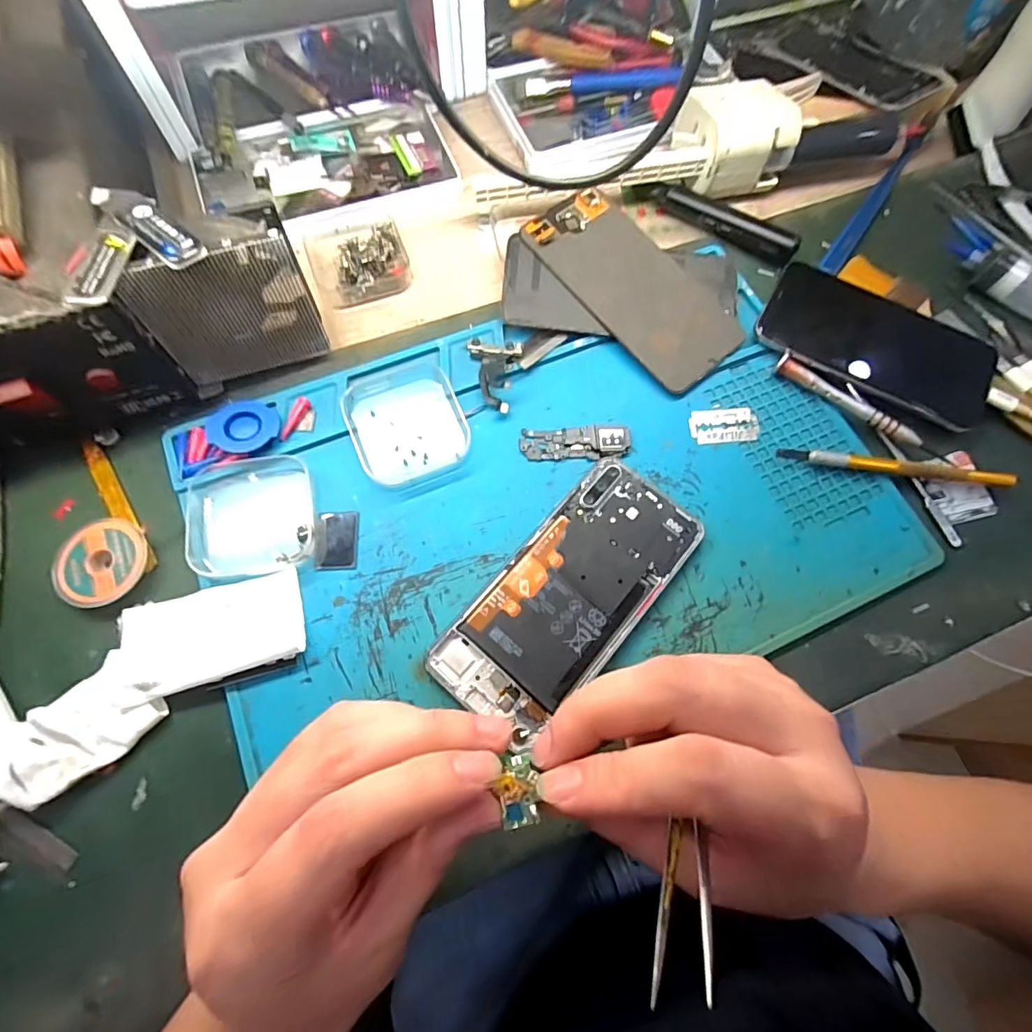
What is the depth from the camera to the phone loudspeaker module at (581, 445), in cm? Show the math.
Edges: (519, 445), (631, 440)
True size across the view ≈ 6.6 cm
Apparent size = √((631 - 519)² + (445 - 440)²) = 112 px
Focal length ≈ 510 px
Depth = focal length × true size / apparent size = 510 × 6.6 / 112 = 30.1 cm
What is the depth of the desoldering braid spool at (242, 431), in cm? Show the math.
Edges: (204, 426), (281, 426)
True size across the view ≈ 4.4 cm
Apparent size = 281 - 204 = 77 px
Depth = focal length × true size / apparent size = 510 × 4.4 / 77 = 29.1 cm
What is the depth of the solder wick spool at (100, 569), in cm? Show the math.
Edges: (52, 565), (149, 564)
True size across the view ≈ 5.0 cm
Apparent size = √((149 - 52)² + (565 - 564)²) = 97 px
Depth = focal length × true size / apparent size = 510 × 5.0 / 97 = 26.3 cm
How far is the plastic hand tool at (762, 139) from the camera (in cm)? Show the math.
Edges: (620, 184), (903, 123)
True size across the view ≈ 20.3 cm
Apparent size = √((903 - 620)² + (184 - 123)²) = 289 px
Depth = focal length × true size / apparent size = 510 × 20.3 / 289 = 35.8 cm
